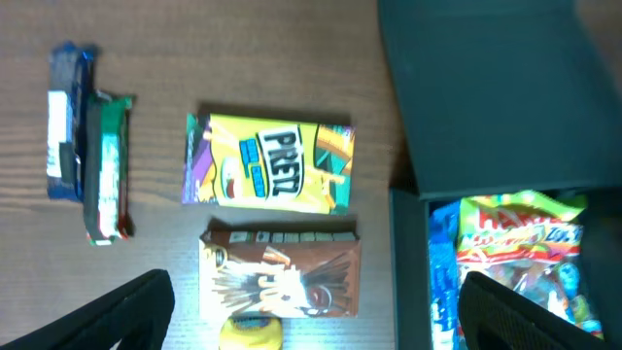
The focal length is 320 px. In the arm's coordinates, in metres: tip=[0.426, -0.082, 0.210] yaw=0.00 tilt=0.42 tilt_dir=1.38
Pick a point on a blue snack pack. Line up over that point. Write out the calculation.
Blue snack pack: pixel (72, 58)
Where the gripper would land: (295, 204)
Offset right in the picture ≈ -0.194 m
Offset up in the picture ≈ 0.125 m
Picture right, in the arm's axes = (cos(yaw), sin(yaw)) = (cos(0.00), sin(0.00)) = (1.000, 0.000)
Picture up, in the arm's axes = (-sin(yaw), cos(yaw)) = (0.000, 1.000)
Move = offset right × picture right + offset up × picture up = -0.194 × (1.000, 0.000) + 0.125 × (0.000, 1.000) = (-0.194, 0.125) m
New position = tip + move = (0.426, -0.082) + (-0.194, 0.125) = (0.232, 0.043) m
Length of the move = √((-0.194)² + 0.125²) = 0.231 m
Lined up before the move (within 0.02 m)? 0.231 ≥ 0.02, so no
